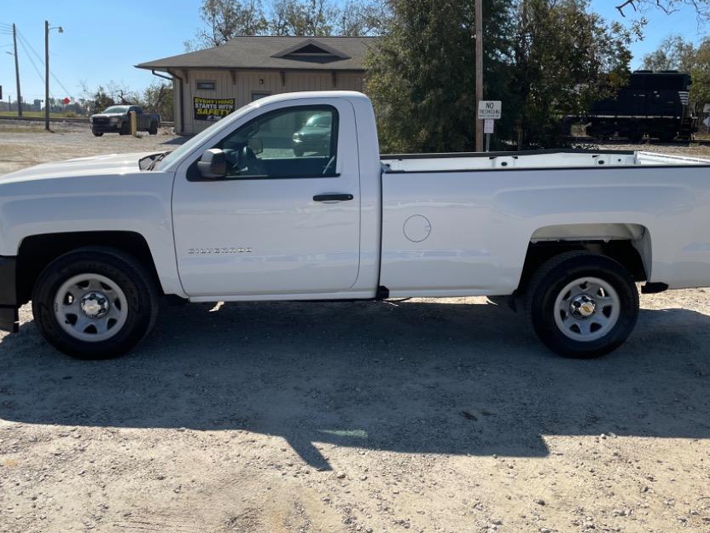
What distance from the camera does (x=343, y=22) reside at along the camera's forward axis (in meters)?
56.5

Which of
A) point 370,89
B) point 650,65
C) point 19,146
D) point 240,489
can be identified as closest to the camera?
point 240,489

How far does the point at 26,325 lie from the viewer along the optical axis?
20.2 ft

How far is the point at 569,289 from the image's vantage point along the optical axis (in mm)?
5365

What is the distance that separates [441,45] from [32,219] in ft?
47.7

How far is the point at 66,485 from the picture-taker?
3.69 meters

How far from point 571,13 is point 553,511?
1893 cm

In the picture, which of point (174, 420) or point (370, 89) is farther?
point (370, 89)

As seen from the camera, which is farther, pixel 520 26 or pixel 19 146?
pixel 19 146

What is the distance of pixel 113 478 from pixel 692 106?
159ft

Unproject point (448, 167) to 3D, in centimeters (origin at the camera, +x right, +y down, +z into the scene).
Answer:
(83, -87, 628)

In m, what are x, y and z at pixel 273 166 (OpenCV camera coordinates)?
(-0.60, -0.73, 5.21)

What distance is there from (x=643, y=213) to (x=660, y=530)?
257cm

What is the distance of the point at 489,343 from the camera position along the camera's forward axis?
19.1 feet

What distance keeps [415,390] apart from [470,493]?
49.9 inches

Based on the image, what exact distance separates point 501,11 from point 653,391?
15.7 metres

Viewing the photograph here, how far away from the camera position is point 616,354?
5635 millimetres

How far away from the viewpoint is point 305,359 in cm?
541

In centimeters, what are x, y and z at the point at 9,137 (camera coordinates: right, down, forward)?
(-1630, -611, 3383)

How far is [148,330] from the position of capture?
5.29 meters

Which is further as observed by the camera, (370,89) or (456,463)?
(370,89)

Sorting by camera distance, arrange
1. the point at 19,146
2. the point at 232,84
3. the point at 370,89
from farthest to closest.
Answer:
the point at 232,84 > the point at 19,146 > the point at 370,89

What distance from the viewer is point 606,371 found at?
5.26 m
